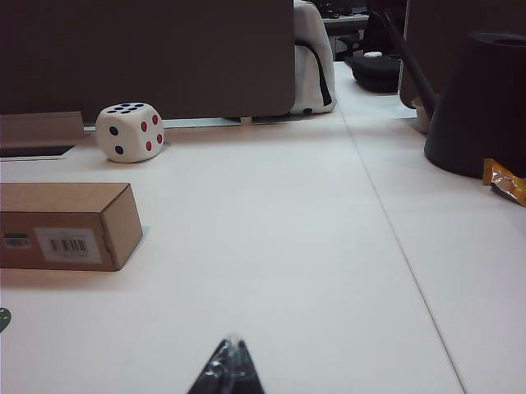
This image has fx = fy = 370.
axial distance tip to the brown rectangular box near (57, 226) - 0.220 meters
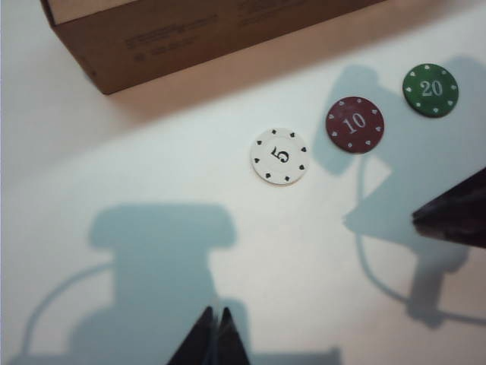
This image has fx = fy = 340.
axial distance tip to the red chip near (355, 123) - 0.161 meters
